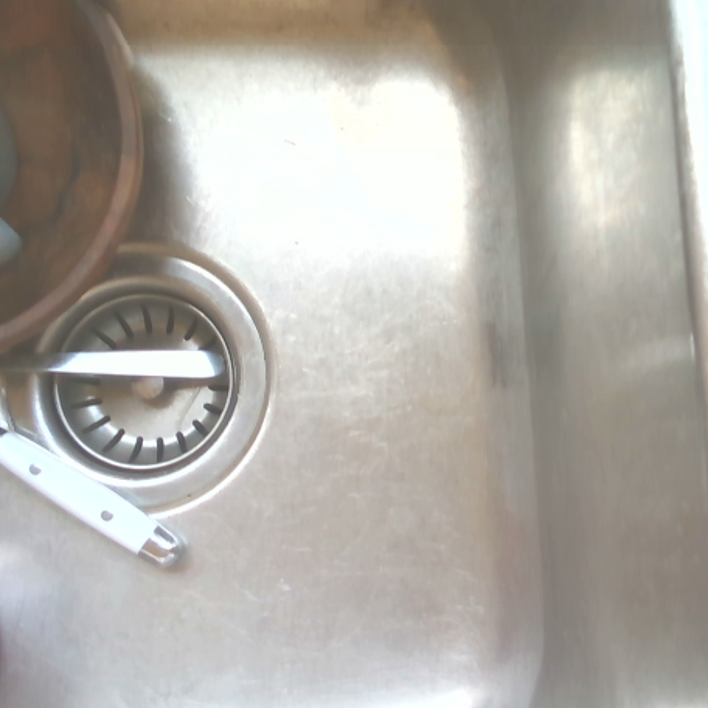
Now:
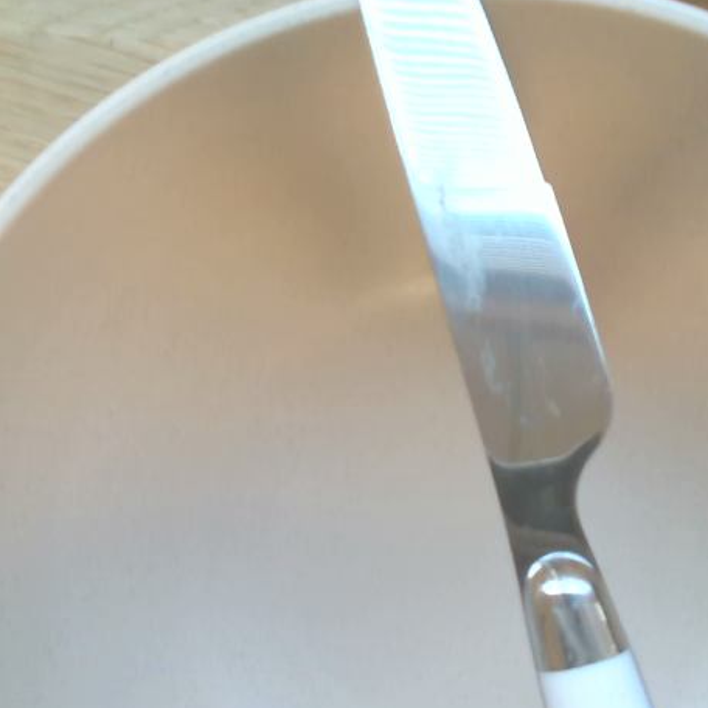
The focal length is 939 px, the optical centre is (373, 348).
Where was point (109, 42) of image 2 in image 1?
out of view
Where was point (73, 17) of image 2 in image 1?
out of view
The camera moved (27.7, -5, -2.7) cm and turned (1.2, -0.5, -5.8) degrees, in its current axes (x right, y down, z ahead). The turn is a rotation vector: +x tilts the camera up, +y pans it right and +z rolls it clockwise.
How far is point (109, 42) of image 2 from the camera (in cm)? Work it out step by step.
Same point in image 1: out of view, so can't triangulate
Depth by eye: about 23.9 cm
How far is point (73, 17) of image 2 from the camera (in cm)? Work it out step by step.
Same point in image 1: out of view, so can't triangulate
Depth by eye: about 24.0 cm
